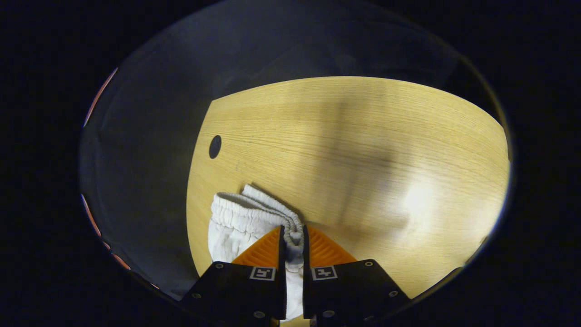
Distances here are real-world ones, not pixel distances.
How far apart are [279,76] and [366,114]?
1.277 ft

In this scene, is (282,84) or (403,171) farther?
(282,84)

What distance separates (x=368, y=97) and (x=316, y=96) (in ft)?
0.243

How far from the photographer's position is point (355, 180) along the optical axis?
0.465ft

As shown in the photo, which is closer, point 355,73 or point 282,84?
point 282,84

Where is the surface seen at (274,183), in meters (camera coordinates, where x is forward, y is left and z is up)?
(0.192, 0.023, -0.025)

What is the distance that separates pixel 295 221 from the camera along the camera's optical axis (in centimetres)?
14.7

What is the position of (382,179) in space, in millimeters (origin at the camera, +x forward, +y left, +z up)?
(127, -93, -14)

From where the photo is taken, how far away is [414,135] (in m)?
0.113

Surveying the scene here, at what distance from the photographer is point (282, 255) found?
0.086 metres

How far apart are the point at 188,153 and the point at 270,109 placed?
11.53 inches

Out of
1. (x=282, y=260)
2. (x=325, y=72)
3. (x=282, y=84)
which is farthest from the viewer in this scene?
(x=325, y=72)

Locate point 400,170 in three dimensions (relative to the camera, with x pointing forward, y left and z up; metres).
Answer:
(0.119, -0.111, -0.004)

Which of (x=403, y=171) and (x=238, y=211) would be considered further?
(x=238, y=211)

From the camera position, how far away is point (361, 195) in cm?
13.6

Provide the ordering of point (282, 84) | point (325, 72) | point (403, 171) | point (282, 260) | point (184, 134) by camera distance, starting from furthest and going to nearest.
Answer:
1. point (325, 72)
2. point (184, 134)
3. point (282, 84)
4. point (403, 171)
5. point (282, 260)

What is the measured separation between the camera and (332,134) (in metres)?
0.162

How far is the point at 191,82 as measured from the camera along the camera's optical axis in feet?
0.854

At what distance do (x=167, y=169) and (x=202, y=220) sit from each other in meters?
0.182

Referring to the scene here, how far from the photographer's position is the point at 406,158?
11.6cm

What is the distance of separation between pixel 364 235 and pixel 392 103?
17.6 centimetres

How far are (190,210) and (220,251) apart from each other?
0.265m

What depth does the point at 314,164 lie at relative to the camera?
0.552 feet
